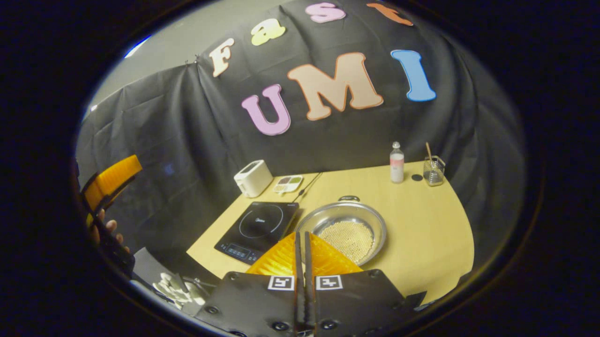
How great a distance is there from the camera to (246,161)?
92.3 cm

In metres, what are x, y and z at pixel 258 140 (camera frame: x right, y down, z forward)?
(-0.246, -0.213, 0.832)

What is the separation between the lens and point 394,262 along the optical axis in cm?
26.8

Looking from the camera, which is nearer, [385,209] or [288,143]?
[385,209]

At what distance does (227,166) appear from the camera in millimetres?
898

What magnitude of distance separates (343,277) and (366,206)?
41.3 cm

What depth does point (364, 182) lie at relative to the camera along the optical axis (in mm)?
657

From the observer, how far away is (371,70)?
48.2 cm

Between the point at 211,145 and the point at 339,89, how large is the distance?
0.83 m

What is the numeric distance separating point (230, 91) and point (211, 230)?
0.87 m

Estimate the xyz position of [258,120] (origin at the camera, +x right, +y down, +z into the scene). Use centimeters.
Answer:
(-22.4, -32.1, 74.7)

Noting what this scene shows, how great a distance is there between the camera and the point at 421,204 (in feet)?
1.30

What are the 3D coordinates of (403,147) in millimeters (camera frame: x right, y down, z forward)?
(524, -142, 625)

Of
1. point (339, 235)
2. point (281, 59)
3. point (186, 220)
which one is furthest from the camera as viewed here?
point (186, 220)

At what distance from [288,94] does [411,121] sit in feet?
2.08

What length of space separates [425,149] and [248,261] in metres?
0.94

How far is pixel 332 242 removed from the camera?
41.8cm

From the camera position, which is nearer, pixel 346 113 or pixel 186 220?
pixel 346 113

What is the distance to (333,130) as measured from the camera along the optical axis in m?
0.72

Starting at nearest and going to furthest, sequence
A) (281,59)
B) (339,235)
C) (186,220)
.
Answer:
(339,235) < (281,59) < (186,220)

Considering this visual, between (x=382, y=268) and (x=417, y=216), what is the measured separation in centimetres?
22.9

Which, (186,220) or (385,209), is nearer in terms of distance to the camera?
(385,209)

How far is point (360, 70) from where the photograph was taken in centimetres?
50.0
